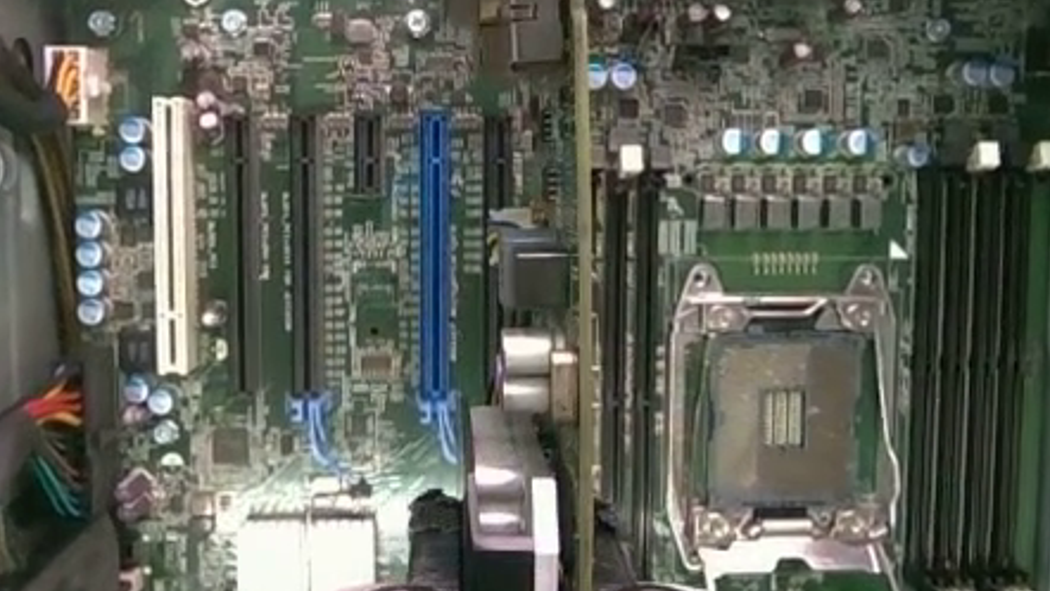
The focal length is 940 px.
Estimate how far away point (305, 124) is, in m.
0.293
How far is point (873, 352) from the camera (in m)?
0.309
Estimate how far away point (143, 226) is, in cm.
29.8
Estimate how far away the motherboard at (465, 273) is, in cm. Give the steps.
True size ≈ 30.9 cm
Edge pixels: (78, 257), (1034, 297)
Size in the image = √((1034 − 78)² + (297 − 257)²) = 957 px
Depth = focal length × true size / size in the image = 940 × 30.9 / 957 = 30.4 cm
